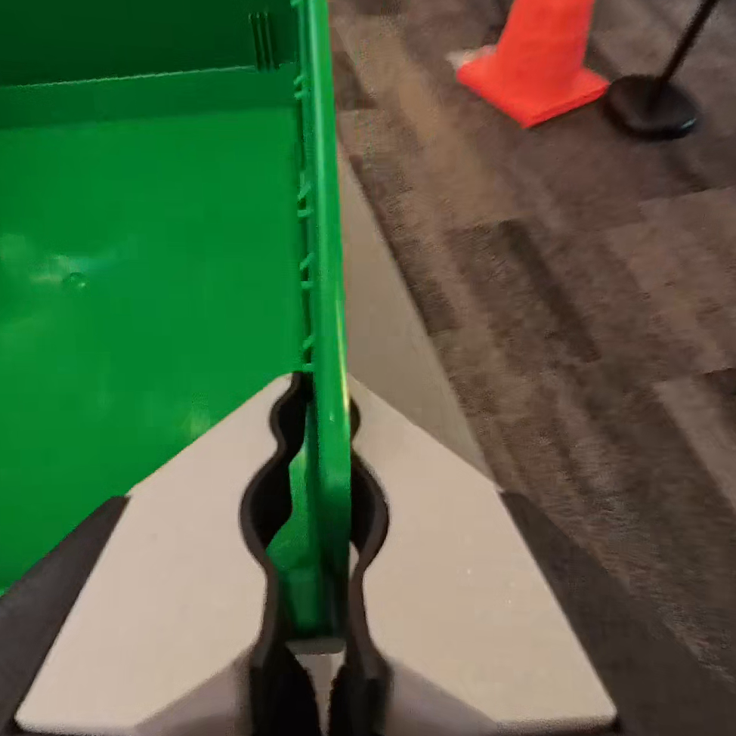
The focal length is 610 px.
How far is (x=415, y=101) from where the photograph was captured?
5.826 ft

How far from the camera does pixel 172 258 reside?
249 millimetres

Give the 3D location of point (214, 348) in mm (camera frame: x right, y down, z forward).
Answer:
(-59, -5, 225)

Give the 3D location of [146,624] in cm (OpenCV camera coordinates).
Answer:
(-2.8, 3.2, 6.9)

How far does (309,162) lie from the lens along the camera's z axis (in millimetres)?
162

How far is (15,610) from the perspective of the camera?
6.9 cm

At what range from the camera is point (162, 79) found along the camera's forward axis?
308 millimetres

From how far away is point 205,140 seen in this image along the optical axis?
0.939 ft

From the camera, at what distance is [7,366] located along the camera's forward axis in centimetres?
22.0

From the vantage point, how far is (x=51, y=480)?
0.642 feet

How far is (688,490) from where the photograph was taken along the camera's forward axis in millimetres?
1068

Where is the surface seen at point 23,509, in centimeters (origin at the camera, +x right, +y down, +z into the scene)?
(-11.7, 4.8, 19.0)
